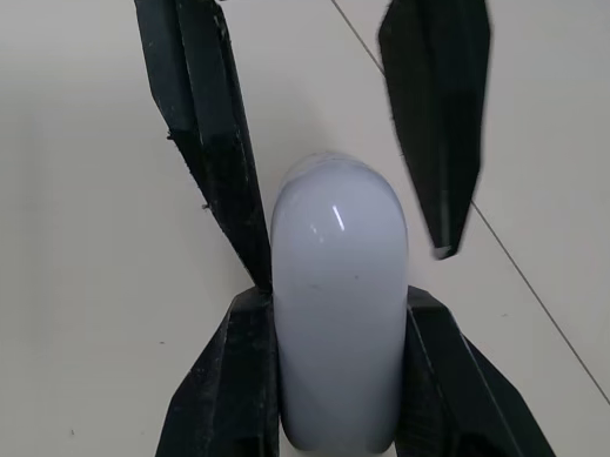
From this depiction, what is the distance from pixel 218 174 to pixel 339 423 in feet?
0.150

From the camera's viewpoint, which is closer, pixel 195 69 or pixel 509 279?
pixel 195 69

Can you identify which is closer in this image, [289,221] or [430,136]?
[289,221]

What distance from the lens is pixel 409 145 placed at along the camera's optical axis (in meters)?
0.100

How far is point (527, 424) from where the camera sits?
61mm

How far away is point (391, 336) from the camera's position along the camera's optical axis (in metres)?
0.069

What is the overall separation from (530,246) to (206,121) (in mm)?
244

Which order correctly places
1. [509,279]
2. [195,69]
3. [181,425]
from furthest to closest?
1. [509,279]
2. [195,69]
3. [181,425]

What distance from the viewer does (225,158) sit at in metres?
0.080

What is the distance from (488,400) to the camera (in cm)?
6.1

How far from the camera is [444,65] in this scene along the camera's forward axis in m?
0.086

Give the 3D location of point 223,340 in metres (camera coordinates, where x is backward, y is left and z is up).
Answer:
(-0.068, 0.012, -0.017)

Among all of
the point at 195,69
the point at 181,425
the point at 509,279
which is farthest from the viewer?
the point at 509,279

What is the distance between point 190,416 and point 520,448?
4.3cm

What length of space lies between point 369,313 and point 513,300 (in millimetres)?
205

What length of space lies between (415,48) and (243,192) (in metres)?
0.044

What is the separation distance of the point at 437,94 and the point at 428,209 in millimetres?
23

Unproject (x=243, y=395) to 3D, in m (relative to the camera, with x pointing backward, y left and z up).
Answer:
(-0.059, 0.008, -0.022)

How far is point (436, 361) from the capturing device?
64 millimetres

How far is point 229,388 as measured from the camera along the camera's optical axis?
0.060m

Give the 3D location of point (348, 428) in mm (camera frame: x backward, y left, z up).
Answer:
(-68, -7, -30)

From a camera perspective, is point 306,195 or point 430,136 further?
point 430,136

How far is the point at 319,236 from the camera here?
0.219ft
